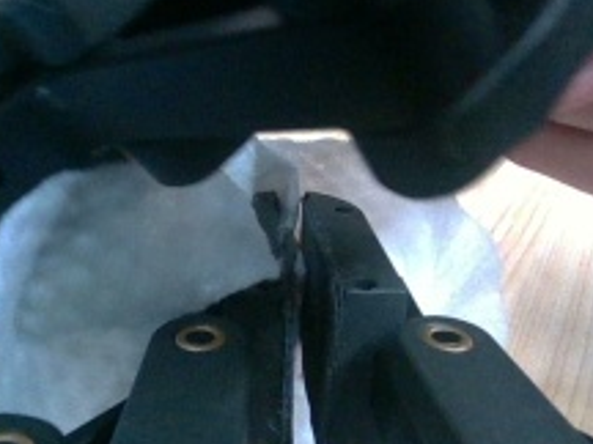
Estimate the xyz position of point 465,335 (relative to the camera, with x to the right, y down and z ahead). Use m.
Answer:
(0.022, 0.015, 0.083)

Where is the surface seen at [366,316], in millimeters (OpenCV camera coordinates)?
(9, 13, 83)

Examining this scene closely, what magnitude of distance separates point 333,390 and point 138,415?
32mm

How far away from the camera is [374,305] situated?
8.3 cm

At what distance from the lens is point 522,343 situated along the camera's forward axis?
7.57 inches

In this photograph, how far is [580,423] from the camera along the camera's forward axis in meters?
0.177

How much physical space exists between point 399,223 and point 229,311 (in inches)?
1.64

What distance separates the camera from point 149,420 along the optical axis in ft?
0.210

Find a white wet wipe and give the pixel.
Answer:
(105, 267)

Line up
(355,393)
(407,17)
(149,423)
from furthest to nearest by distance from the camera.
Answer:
1. (355,393)
2. (149,423)
3. (407,17)

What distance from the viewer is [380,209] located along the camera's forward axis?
0.386 feet

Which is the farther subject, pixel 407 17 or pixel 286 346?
pixel 286 346

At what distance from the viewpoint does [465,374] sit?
0.244 feet

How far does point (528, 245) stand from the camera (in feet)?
0.732

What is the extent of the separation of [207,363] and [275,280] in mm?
23

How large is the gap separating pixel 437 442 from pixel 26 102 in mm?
55

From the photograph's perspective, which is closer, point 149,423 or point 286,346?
point 149,423

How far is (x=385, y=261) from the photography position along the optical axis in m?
0.091
